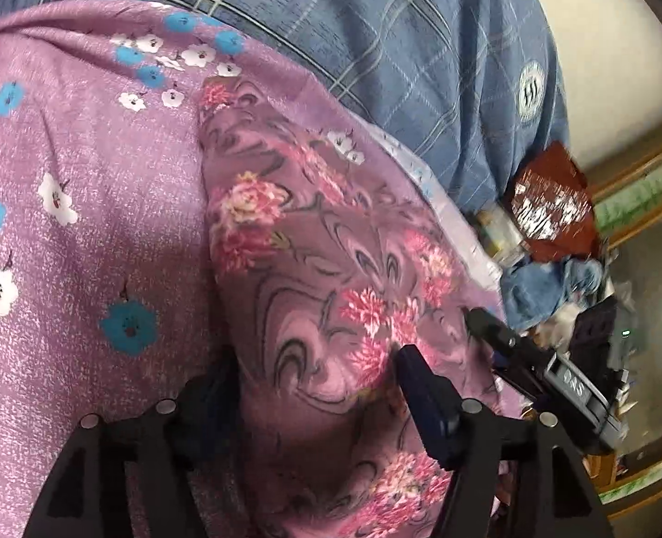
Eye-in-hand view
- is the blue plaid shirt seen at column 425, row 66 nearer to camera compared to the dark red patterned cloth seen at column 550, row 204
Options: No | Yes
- Yes
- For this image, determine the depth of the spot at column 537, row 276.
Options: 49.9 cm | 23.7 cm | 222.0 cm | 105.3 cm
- 49.9 cm
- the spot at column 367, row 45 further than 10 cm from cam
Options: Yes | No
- Yes
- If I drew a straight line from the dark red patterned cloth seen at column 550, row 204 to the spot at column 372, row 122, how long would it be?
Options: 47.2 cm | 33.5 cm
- 47.2 cm
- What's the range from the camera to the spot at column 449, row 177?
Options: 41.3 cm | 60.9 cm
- 41.3 cm
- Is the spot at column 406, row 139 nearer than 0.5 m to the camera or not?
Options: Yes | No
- Yes
